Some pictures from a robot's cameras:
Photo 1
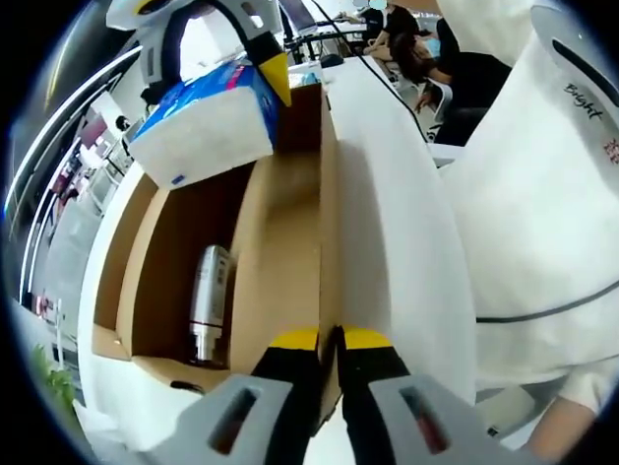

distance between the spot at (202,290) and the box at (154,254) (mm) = 62
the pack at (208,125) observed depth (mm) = 97
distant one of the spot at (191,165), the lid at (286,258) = lid at (286,258)
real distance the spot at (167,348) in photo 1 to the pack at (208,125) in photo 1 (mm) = 192
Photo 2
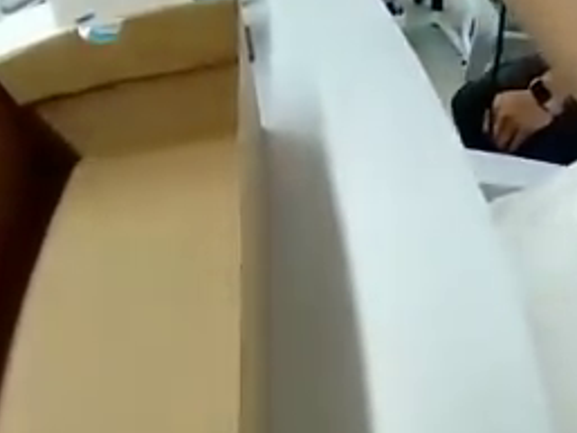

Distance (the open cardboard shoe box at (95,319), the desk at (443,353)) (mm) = 154
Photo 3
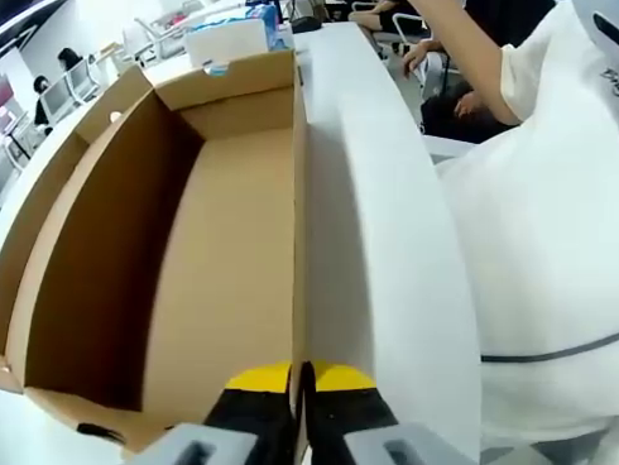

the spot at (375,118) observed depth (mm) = 274
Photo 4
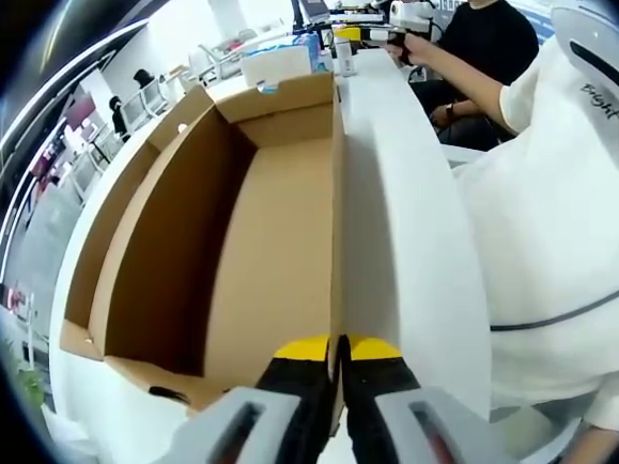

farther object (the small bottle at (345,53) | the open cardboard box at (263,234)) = small bottle
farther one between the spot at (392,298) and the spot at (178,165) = spot at (178,165)
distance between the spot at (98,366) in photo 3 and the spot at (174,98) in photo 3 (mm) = 257
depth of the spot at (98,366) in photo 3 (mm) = 123
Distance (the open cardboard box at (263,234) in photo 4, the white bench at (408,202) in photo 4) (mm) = 141
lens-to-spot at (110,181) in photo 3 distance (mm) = 166
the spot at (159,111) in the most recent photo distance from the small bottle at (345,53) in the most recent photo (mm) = 3708
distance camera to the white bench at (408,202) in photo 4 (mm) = 197
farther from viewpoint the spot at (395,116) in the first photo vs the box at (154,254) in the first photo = spot at (395,116) in the first photo
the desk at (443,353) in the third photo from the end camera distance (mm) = 181
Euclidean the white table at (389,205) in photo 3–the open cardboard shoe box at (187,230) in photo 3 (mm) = 171
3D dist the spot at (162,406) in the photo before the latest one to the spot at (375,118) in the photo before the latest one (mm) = 336
